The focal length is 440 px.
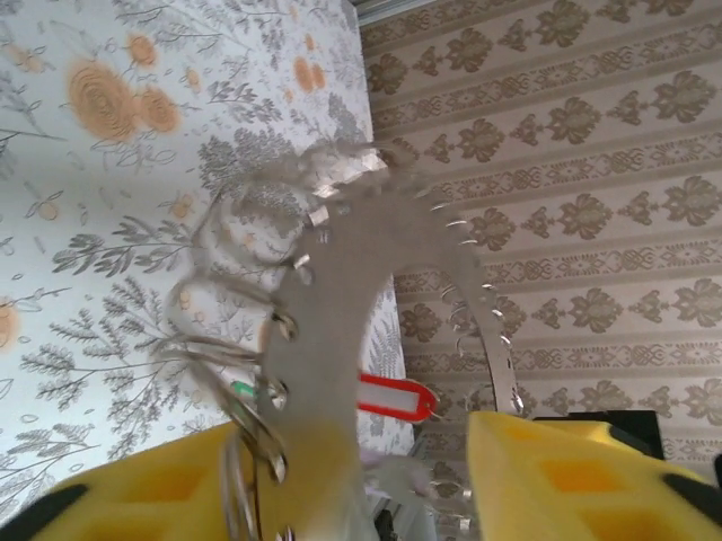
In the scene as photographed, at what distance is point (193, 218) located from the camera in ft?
1.041

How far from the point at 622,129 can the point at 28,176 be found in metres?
0.686

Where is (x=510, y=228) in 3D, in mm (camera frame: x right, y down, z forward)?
(228, -67, 687)

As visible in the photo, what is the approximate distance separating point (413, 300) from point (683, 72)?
0.499m

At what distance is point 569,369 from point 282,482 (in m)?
0.692

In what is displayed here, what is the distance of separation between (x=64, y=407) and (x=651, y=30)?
77.2cm

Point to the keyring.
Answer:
(350, 327)

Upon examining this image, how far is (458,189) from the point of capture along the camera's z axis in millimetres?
710

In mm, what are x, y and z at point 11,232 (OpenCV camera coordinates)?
(-167, -18, 206)

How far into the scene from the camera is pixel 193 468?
71 millimetres

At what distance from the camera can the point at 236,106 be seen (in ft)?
1.238

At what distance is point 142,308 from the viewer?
10.60 inches

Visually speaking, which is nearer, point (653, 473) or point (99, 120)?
point (653, 473)

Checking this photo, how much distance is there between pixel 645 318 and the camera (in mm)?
632

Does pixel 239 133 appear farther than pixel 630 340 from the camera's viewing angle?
No

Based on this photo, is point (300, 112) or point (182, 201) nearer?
point (182, 201)

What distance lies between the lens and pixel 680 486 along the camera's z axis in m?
0.061

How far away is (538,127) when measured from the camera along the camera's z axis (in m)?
0.659
